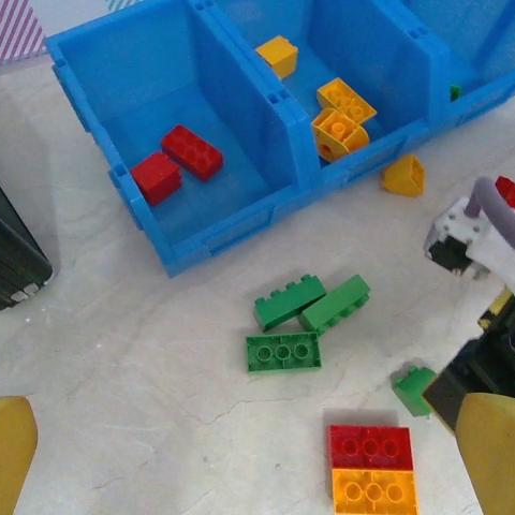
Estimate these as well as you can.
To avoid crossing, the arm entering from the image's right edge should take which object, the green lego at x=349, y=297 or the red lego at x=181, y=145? the green lego
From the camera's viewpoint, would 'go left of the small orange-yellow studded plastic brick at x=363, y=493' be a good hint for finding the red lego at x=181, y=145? yes
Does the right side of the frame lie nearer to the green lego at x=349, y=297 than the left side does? yes
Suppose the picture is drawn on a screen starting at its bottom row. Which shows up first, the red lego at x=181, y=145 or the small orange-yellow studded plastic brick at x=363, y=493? the small orange-yellow studded plastic brick
